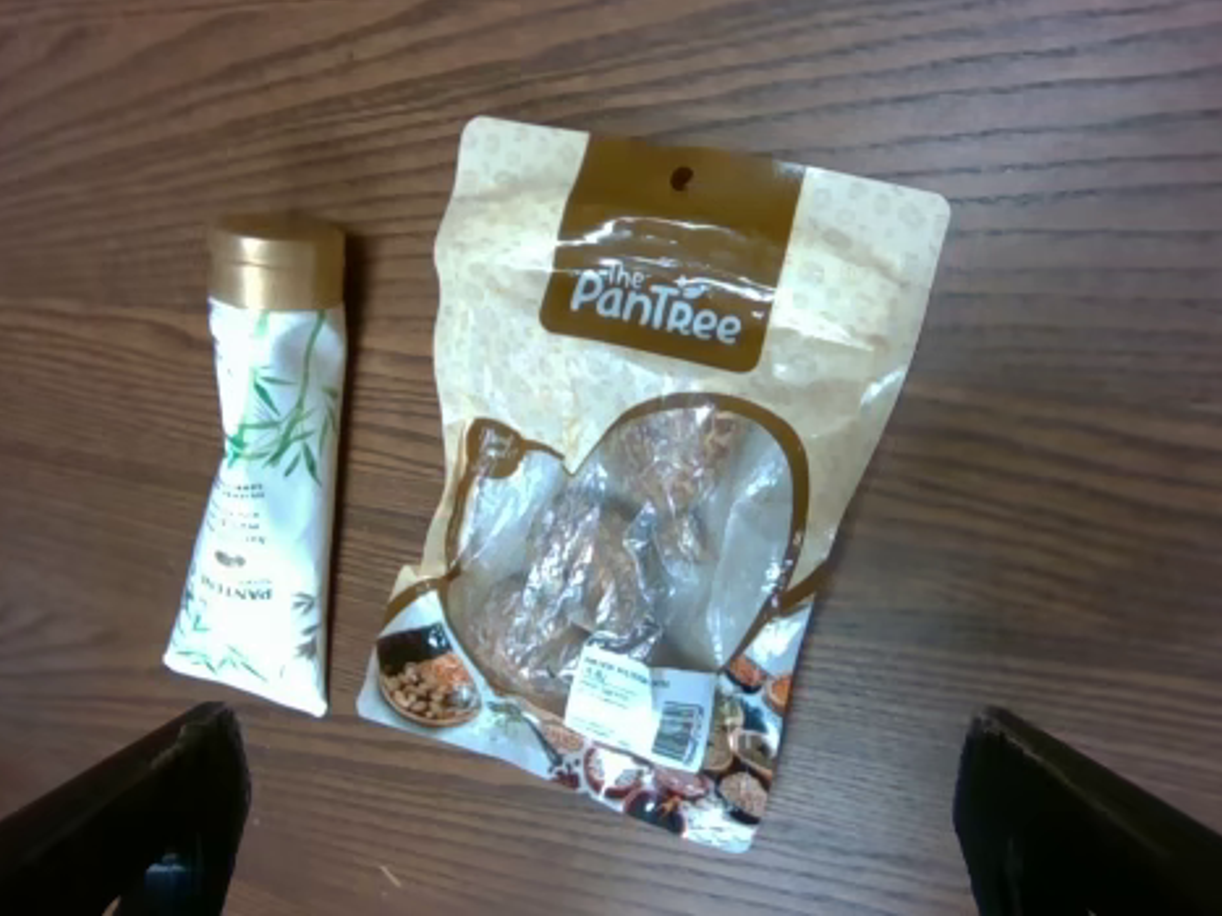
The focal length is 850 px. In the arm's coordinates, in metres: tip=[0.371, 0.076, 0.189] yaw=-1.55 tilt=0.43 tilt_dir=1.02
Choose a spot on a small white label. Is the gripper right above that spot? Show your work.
Small white label: at (637, 707)
Spot straight below the gripper: (812, 445)
Offset right in the picture ≈ -0.051 m
Offset up in the picture ≈ -0.093 m
Picture right, in the arm's axes = (cos(yaw), sin(yaw)) = (cos(-1.55), sin(-1.55)) = (0.021, -1.000)
Picture up, in the arm's axes = (-sin(yaw), cos(yaw)) = (1.000, 0.021)
Move = offset right × picture right + offset up × picture up = -0.051 × (0.021, -1.000) + (-0.093) × (1.000, 0.021) = (-0.094, 0.049) m
New position = tip + move = (0.371, 0.076) + (-0.094, 0.049) = (0.277, 0.125) m
Length of the move = √((-0.094)² + 0.049²) = 0.106 m
Lined up (within 0.02 m)? 0.106 ≥ 0.02, so no
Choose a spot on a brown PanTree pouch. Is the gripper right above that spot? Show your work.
Brown PanTree pouch: at (689, 283)
Spot straight below the gripper: (812, 445)
Offset right in the picture ≈ -0.039 m
Offset up in the picture ≈ 0.049 m
Picture right, in the arm's axes = (cos(yaw), sin(yaw)) = (cos(-1.55), sin(-1.55)) = (0.021, -1.000)
Picture up, in the arm's axes = (-sin(yaw), cos(yaw)) = (1.000, 0.021)
Move = offset right × picture right + offset up × picture up = -0.039 × (0.021, -1.000) + 0.049 × (1.000, 0.021) = (0.048, 0.040) m
New position = tip + move = (0.371, 0.076) + (0.048, 0.040) = (0.419, 0.116) m
Length of the move = √(0.048² + 0.040²) = 0.062 m
Lined up (within 0.02 m)? 0.062 ≥ 0.02, so no
